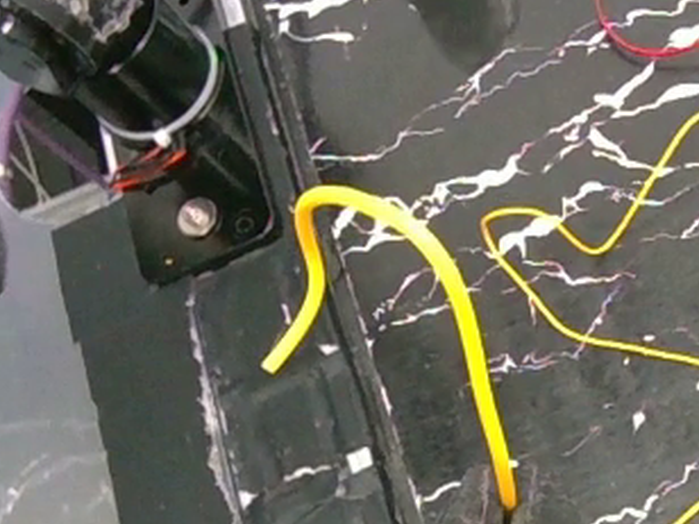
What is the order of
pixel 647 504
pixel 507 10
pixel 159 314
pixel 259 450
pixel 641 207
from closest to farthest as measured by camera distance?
pixel 507 10, pixel 647 504, pixel 641 207, pixel 259 450, pixel 159 314

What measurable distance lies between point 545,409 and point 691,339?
2.60 inches

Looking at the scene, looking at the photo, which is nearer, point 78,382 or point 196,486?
point 196,486

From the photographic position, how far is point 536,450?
38.9 centimetres

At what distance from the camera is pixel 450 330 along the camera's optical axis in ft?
1.39

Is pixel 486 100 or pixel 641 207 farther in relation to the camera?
pixel 486 100

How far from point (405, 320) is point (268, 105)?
13.6cm

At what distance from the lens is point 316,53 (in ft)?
1.68

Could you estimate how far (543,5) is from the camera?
0.47m

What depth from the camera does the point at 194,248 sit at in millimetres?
488

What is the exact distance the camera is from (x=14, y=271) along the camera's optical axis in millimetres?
530

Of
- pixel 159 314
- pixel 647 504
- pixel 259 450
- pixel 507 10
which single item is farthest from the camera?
pixel 159 314

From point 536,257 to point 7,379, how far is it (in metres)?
0.26

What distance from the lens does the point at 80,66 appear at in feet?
1.43

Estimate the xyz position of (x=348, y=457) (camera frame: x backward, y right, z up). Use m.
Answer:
(-0.422, 0.000, -0.083)

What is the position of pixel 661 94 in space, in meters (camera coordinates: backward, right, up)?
(-0.429, 0.138, 0.076)

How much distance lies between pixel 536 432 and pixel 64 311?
0.24 metres

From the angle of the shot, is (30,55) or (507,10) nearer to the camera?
(507,10)

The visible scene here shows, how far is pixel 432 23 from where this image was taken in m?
0.17

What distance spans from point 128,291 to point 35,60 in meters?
0.12

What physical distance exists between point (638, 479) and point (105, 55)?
0.28 m

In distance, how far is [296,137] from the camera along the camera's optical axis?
49.6 cm

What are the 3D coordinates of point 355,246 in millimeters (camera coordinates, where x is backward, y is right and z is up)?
(-460, 4, 7)
